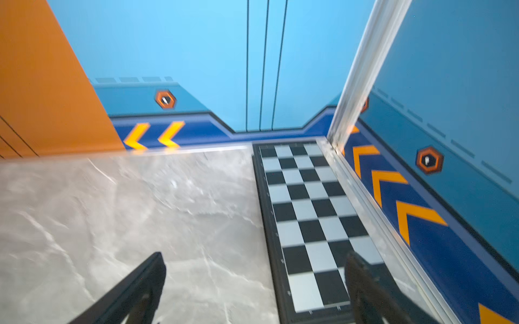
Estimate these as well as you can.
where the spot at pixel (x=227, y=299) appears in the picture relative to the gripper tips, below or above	below
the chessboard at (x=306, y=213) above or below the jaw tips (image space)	above
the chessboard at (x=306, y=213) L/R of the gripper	right
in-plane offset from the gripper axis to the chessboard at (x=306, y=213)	8.7 centimetres to the right and 12.8 centimetres down
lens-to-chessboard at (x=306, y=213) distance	30.8 centimetres
